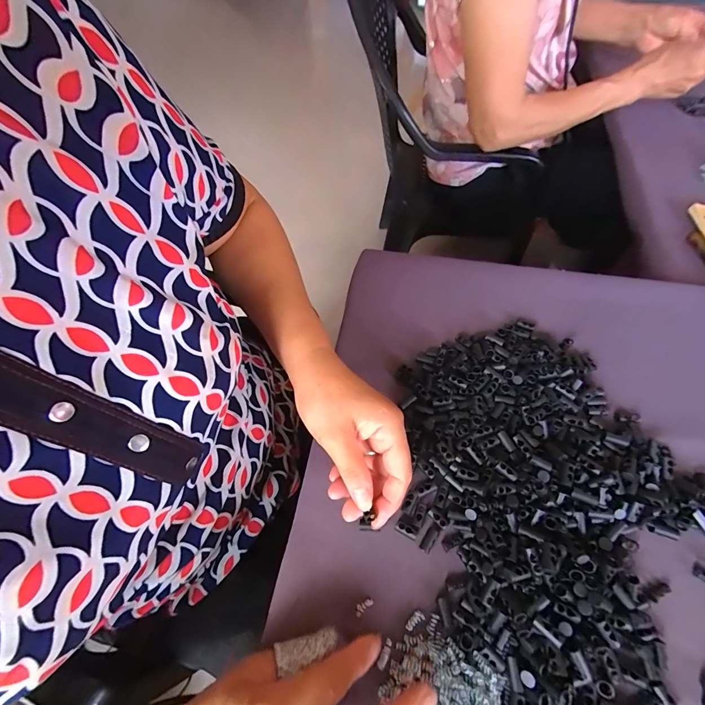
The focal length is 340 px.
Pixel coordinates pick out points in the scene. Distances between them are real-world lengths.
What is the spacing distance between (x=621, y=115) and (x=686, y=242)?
10.86 inches

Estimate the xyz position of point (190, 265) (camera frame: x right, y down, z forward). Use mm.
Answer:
(-107, -57, 228)

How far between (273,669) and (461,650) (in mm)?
128

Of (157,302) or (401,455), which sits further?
(401,455)

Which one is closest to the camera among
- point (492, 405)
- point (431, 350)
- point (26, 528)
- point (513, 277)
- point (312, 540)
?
point (26, 528)

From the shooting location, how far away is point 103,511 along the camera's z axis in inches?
7.57

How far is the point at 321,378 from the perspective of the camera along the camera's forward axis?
0.26 meters

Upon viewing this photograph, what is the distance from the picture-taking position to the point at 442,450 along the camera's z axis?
0.30 meters

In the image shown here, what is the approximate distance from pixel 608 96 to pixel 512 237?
9.93 inches

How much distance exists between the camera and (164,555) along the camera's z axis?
0.844ft

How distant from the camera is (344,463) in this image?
0.25 metres

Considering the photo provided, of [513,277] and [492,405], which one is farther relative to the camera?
[513,277]

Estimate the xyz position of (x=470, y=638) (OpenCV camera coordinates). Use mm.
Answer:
(81, 197, 237)

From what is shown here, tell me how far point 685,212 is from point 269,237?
0.56m

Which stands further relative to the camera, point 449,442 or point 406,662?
point 449,442

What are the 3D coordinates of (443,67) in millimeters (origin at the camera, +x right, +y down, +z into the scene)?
(155, -484, 584)

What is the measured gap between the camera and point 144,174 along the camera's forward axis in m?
0.19

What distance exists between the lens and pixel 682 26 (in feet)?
1.86

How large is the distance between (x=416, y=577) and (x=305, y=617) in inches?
3.45

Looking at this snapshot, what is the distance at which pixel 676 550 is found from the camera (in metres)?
0.27

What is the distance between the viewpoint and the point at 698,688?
23.0 cm

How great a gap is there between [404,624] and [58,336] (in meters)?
0.29

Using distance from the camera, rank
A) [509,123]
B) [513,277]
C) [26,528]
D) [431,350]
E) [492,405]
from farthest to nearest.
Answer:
[509,123]
[513,277]
[431,350]
[492,405]
[26,528]
